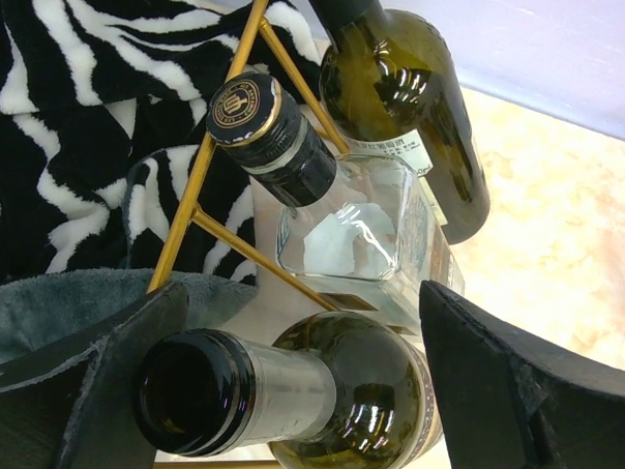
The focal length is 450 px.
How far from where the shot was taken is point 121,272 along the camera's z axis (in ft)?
0.765

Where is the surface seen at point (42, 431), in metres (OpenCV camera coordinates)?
(-0.042, 0.030, 0.067)

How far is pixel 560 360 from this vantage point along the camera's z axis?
0.279 ft

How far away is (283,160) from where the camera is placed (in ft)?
0.507

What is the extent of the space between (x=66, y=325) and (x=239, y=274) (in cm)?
11.8

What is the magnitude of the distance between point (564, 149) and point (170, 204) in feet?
1.448

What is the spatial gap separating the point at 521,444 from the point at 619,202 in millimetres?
550

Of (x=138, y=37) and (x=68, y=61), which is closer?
(x=68, y=61)

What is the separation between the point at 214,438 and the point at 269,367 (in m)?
0.023

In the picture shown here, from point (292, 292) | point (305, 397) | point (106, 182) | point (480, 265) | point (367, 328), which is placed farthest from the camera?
point (480, 265)

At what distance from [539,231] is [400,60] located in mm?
325

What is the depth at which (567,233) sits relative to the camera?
1.585 feet

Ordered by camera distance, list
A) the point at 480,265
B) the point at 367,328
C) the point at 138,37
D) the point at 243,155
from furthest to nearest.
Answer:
the point at 480,265 > the point at 138,37 > the point at 367,328 > the point at 243,155

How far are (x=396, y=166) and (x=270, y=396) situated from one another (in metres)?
0.142

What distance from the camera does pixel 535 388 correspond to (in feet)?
0.252

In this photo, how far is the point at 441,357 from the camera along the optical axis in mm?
126

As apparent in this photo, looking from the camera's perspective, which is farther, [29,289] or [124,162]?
[124,162]

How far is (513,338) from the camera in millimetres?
97

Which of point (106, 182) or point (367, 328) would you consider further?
point (106, 182)

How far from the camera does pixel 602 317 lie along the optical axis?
47.5 centimetres

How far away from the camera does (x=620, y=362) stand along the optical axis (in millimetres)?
469

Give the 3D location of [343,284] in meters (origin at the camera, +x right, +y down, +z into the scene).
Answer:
(0.014, 0.024, 0.215)

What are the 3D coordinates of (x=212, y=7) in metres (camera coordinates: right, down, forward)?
(-0.092, -0.209, 0.407)
